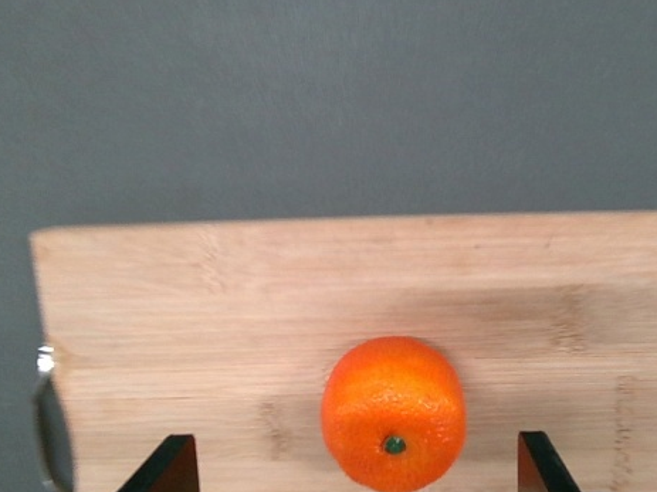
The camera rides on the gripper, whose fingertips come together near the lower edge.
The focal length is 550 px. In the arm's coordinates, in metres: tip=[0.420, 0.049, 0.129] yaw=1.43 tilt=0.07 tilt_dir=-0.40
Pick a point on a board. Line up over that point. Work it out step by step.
Board: pixel (220, 326)
Spot straight below the gripper: (374, 375)
Offset right in the picture: about -0.082 m
Offset up in the picture: about 0.011 m
Picture right, in the arm's axes = (cos(yaw), sin(yaw)) = (cos(1.43), sin(1.43)) = (0.140, 0.990)
Picture up, in the arm's axes = (-sin(yaw), cos(yaw)) = (-0.990, 0.140)
Move = offset right * picture right + offset up * picture up = -0.082 * (0.140, 0.990) + 0.011 * (-0.990, 0.140) = (-0.022, -0.080) m
New position = tip + move = (0.420, 0.049) + (-0.022, -0.080) = (0.398, -0.031) m
Length of the move = sqrt((-0.022)^2 + (-0.080)^2) = 0.083 m
Already lined up (within 0.02 m)? 0.083 >= 0.02, so no
